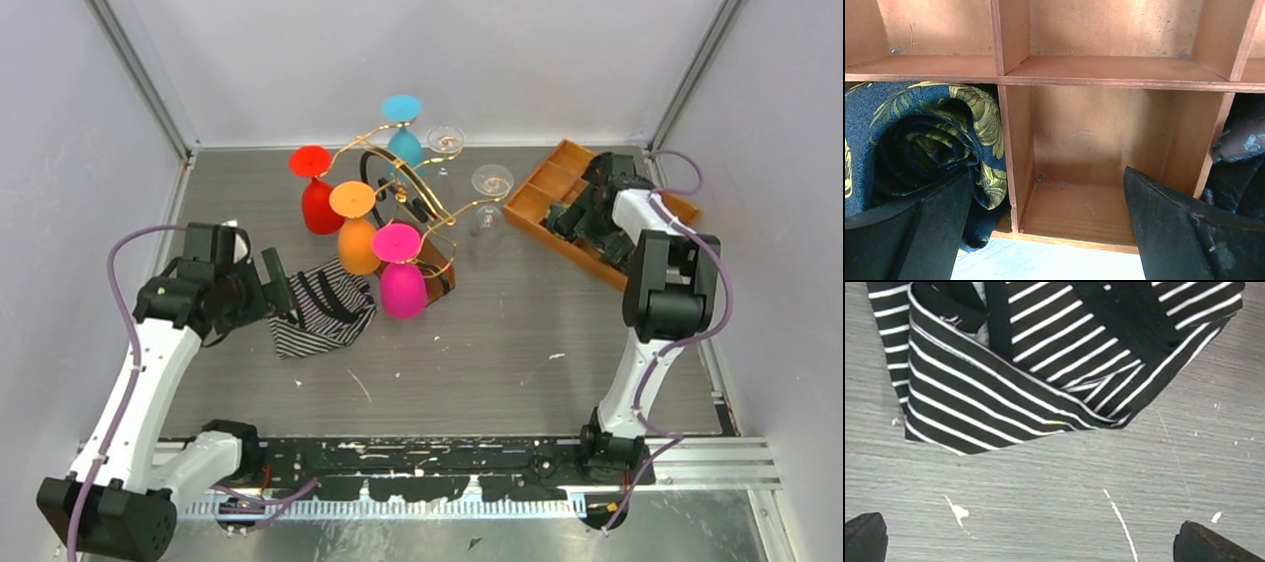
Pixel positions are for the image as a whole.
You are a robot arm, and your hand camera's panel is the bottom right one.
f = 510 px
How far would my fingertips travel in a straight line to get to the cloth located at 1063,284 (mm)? 173 mm.
